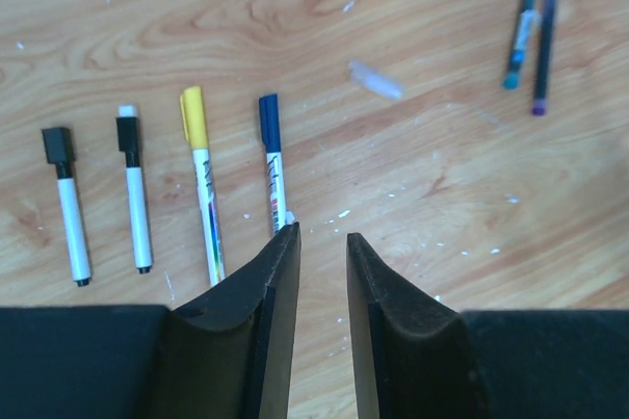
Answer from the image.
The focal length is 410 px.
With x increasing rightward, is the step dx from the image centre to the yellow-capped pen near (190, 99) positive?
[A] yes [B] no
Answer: B
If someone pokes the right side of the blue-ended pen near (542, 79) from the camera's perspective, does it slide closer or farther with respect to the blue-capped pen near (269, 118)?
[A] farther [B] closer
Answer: B
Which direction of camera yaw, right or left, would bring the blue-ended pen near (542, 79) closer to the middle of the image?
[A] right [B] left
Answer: A
